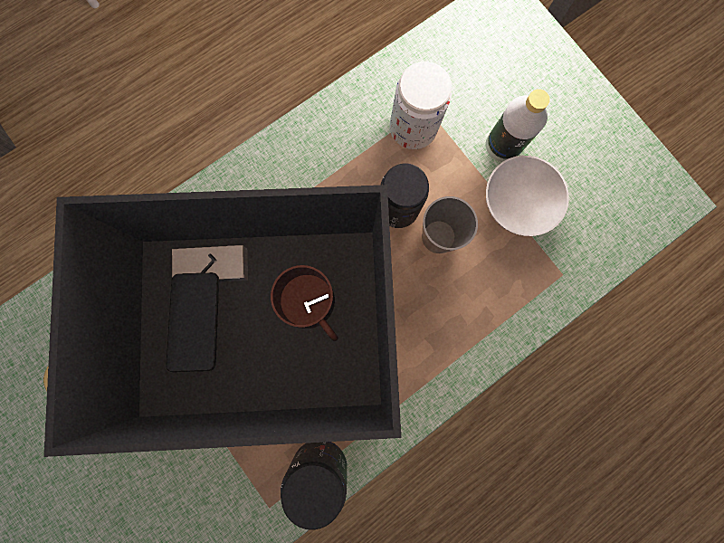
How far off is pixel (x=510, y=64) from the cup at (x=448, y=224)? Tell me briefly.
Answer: Roughly 12.7 in.
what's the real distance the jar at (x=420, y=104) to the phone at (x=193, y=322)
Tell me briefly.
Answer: Estimated: 18.4 in.
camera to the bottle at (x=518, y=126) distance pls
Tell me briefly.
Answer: Around 27.7 in.
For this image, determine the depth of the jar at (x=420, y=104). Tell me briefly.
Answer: The depth is 26.8 in.
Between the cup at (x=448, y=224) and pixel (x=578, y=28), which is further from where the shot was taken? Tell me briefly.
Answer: That would be pixel (x=578, y=28).
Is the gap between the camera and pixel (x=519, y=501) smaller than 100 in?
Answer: Yes
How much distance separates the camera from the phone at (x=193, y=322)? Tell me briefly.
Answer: I'd say 27.9 in.
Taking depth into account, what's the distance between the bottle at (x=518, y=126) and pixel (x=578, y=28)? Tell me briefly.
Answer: It's about 50.0 in.
